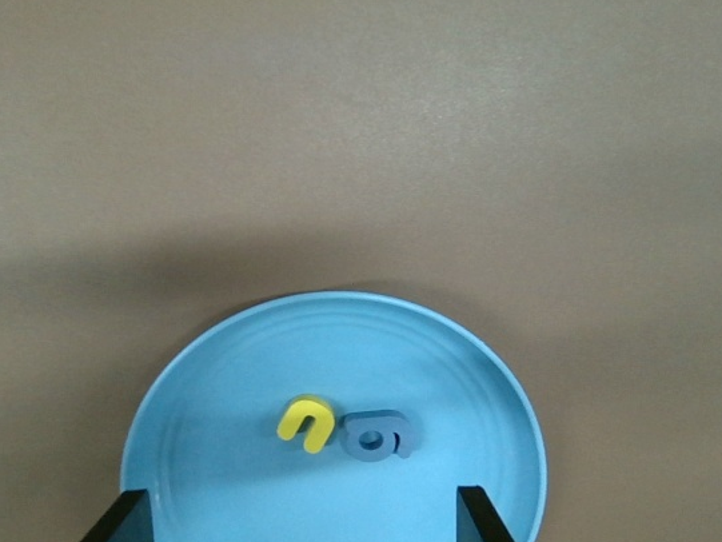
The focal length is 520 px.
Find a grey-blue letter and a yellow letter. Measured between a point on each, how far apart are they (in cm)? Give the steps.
Grey-blue letter: pixel (378, 435), depth ~ 25.1 cm
Yellow letter: pixel (324, 421), depth ~ 24.4 cm
Difference across the image ~ 2.7 cm
Depth difference = 25.1 - 24.4 = 0.7 cm
Total distance = sqrt(difference across the image**2 + depth difference**2) = sqrt(2.7**2 + 0.7**2) = 2.8 cm
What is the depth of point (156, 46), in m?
0.215
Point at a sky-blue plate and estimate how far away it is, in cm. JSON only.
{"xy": [470, 371], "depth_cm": 24.2}
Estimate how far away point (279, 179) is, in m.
0.229
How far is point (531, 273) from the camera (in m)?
0.241
